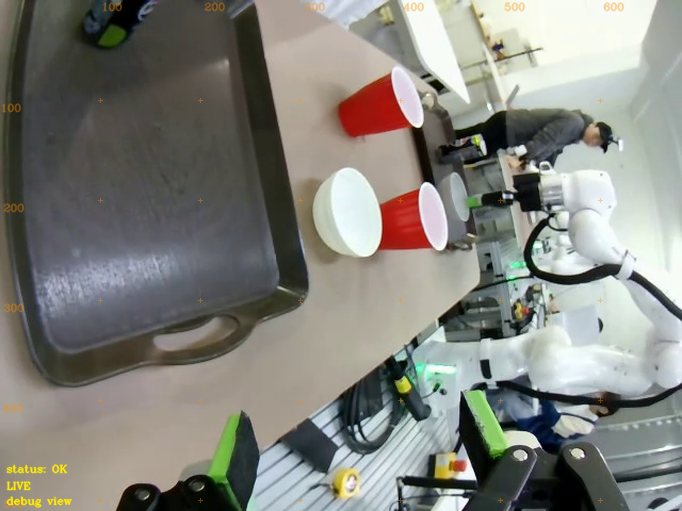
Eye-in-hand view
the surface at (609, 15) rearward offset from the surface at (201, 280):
2290mm
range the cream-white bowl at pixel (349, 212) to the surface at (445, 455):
893mm
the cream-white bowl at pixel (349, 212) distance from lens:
473mm
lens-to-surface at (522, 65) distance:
3379mm
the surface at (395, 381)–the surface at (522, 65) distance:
3936mm
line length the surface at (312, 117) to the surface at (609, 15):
4312mm
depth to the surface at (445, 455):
1019mm
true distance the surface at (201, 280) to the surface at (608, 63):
4522mm
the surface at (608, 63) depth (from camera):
2938mm
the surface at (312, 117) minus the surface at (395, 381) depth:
-349mm
